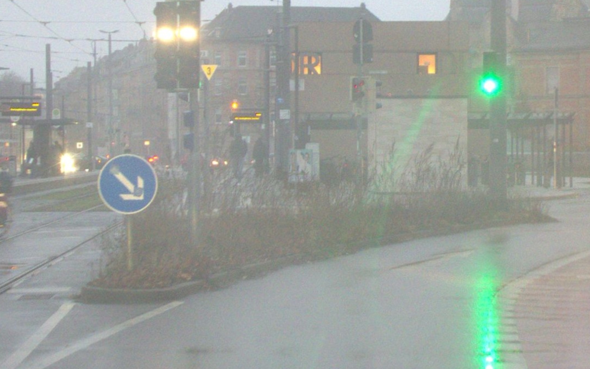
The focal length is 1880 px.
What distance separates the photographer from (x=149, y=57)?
23.3 metres

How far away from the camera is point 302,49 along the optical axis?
1879 cm

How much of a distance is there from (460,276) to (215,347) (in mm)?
5209

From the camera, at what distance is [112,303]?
18.9m

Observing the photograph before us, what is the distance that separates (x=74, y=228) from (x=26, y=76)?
1.58 metres

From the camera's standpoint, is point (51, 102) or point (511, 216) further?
point (511, 216)

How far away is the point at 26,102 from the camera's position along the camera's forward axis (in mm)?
18744

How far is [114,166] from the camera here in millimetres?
18919

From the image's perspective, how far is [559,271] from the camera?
45921 millimetres

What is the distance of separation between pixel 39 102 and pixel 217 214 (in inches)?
82.5

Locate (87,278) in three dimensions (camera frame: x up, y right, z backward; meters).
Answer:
(-0.94, -2.08, -18.84)

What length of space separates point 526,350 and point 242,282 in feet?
14.9

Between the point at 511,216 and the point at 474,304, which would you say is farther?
the point at 511,216

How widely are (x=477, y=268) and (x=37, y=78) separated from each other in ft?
15.8

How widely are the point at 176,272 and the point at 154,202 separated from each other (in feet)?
2.44

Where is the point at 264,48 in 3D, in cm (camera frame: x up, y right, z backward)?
(135, -30, -1886)

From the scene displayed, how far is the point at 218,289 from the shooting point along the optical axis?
19.0 m

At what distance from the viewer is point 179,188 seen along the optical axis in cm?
1895

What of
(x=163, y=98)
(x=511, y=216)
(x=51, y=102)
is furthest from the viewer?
(x=511, y=216)

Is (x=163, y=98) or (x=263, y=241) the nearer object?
(x=263, y=241)

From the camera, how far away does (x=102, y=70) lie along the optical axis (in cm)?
1886

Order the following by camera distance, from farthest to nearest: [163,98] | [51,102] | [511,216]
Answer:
[511,216], [163,98], [51,102]

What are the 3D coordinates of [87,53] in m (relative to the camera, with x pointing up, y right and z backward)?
(1.30, -2.08, -18.84)
